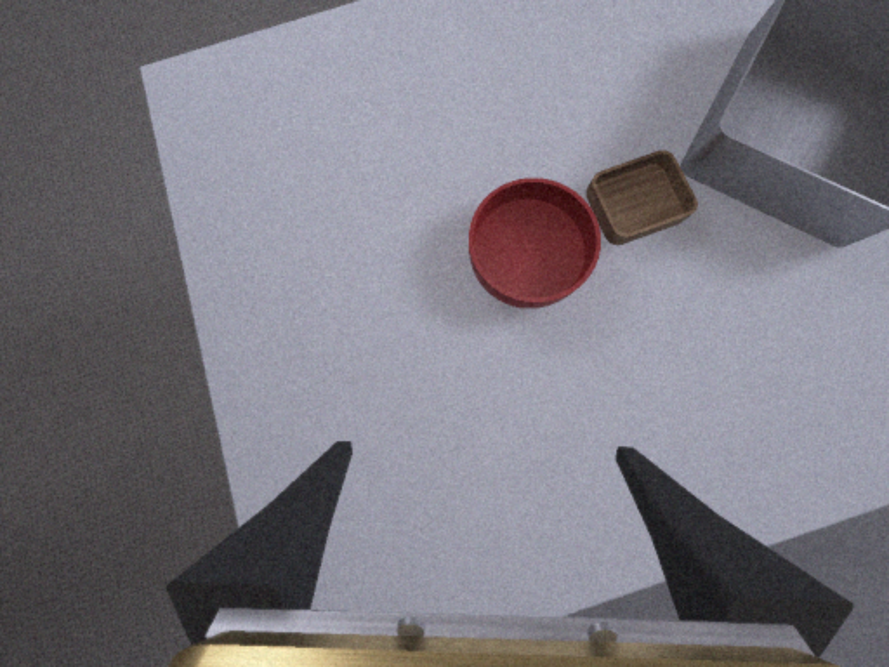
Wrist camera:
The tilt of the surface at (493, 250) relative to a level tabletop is 0 degrees.
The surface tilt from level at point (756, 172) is 90 degrees.
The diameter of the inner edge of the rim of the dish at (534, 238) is 9.3 centimeters.
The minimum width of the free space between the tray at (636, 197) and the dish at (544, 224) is 1.4 centimeters.
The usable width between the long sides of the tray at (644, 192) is 5.3 centimeters.
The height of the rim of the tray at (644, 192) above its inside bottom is 1.5 centimeters.
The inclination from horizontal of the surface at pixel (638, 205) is 0 degrees.
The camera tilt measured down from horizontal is 80 degrees.
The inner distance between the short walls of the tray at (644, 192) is 6.5 centimeters.
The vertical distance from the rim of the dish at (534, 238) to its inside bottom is 2.5 centimeters.
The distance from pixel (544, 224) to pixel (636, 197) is 8.0 centimeters.
